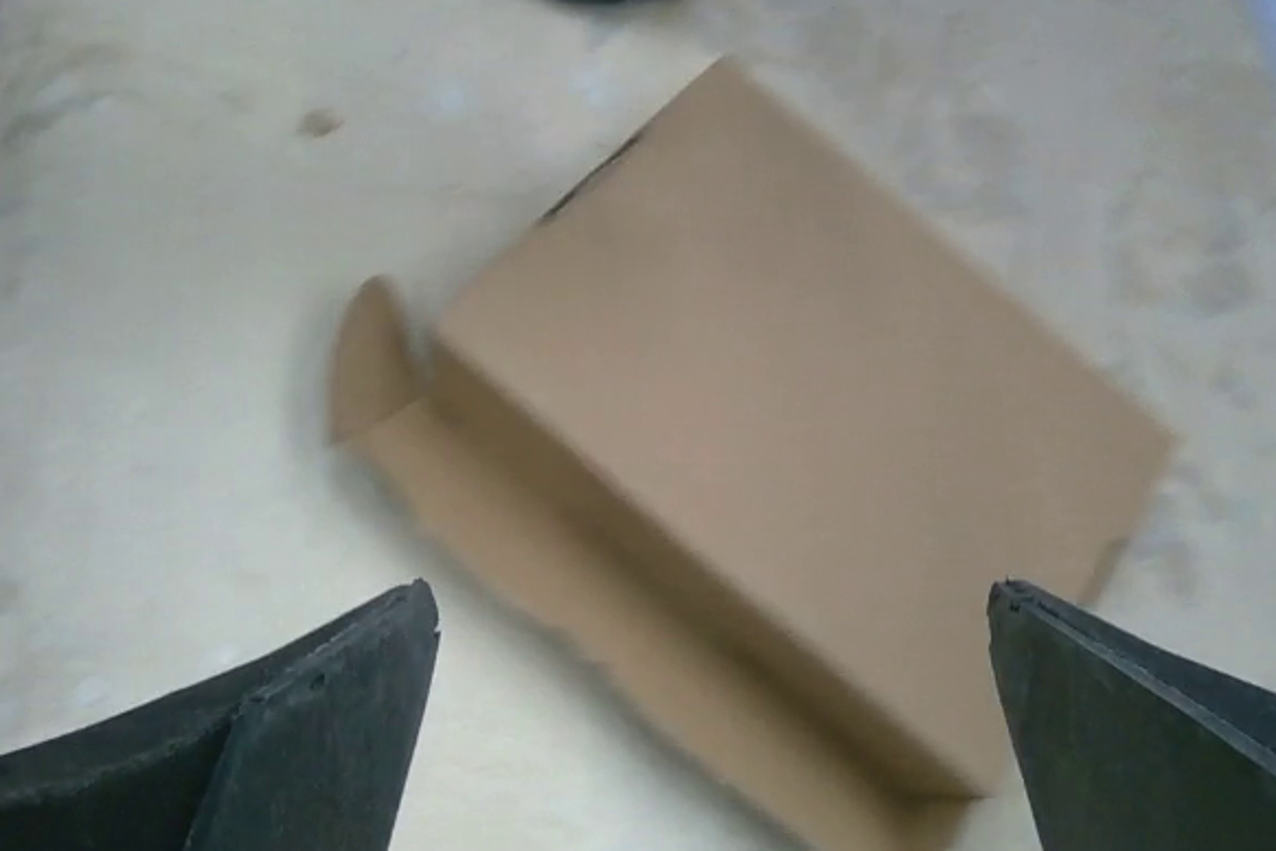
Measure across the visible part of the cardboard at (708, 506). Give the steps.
Physical size ≈ 22.3 cm
Edge pixels: (584, 654), (936, 236)
Size in the image = √((936 - 584)² + (654 - 236)²) = 546 px
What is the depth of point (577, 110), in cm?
45.2
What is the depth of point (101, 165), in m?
0.382
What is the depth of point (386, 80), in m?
0.430
